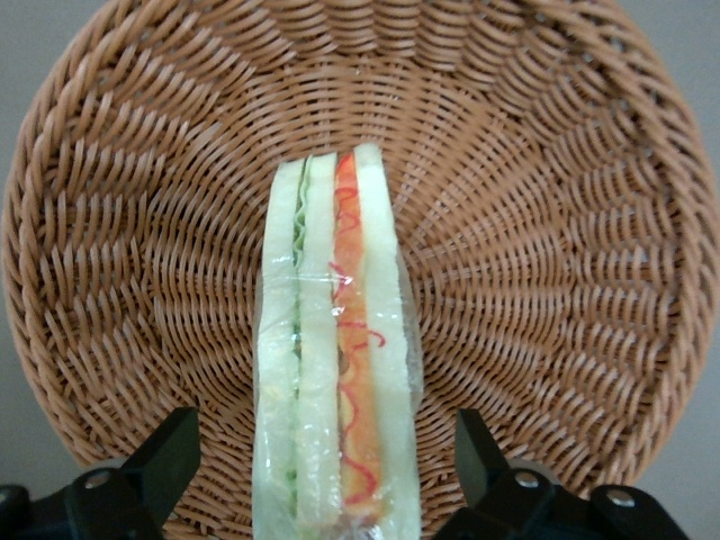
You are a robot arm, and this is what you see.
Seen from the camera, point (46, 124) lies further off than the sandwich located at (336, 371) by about 0.027 metres.
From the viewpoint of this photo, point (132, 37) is 0.158 metres away.
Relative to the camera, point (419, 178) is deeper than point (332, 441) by 0.080 metres.
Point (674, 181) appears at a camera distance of 0.160 metres.
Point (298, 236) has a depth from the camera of 0.161 metres.
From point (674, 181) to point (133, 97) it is 0.213 metres.
